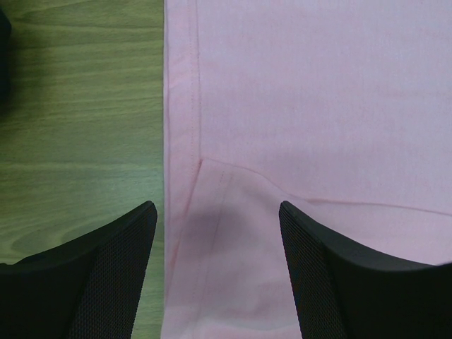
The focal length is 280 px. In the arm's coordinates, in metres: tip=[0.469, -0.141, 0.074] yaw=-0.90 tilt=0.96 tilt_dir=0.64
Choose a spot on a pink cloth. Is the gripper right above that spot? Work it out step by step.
Pink cloth: pixel (322, 97)
Where the gripper would land: (216, 204)
Offset right in the image ≈ 0.079 m
Offset up in the image ≈ 0.080 m
Image right, in the arm's axes = (cos(yaw), sin(yaw)) = (cos(-0.90), sin(-0.90)) = (0.622, -0.783)
Image up, in the arm's axes = (-sin(yaw), cos(yaw)) = (0.783, 0.622)
Move = offset right · image right + offset up · image up = 0.079 · (0.622, -0.783) + 0.080 · (0.783, 0.622) = (0.112, -0.012) m
Goal = tip + move = (0.469, -0.141) + (0.112, -0.012) = (0.581, -0.153) m
Length of the move = √(0.112² + (-0.012)²) = 0.113 m
Lined up (within 0.02 m)? 0.113 ≥ 0.02, so no
